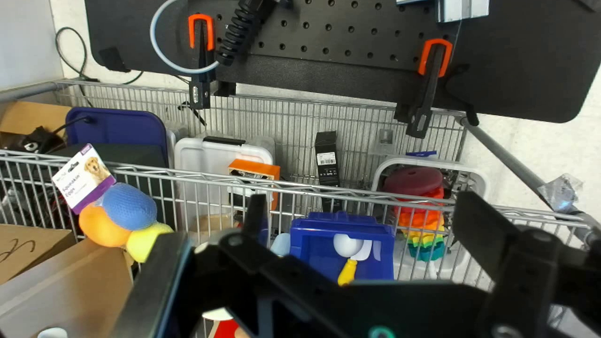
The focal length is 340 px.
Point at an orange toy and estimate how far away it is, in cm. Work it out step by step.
Position in the image: (103, 231)
Edges: (81, 211), (122, 245)
Apparent span = √((122 − 81)² + (245 − 211)²) = 53 px
Physical span ≈ 8.2 cm
Depth = focal length × physical span ÷ apparent span = 340 × 8.2 ÷ 53 = 52.6 cm
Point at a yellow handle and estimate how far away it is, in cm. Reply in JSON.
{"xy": [347, 273], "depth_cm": 53.7}
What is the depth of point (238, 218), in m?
1.009
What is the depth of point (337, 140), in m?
1.106
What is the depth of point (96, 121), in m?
0.964
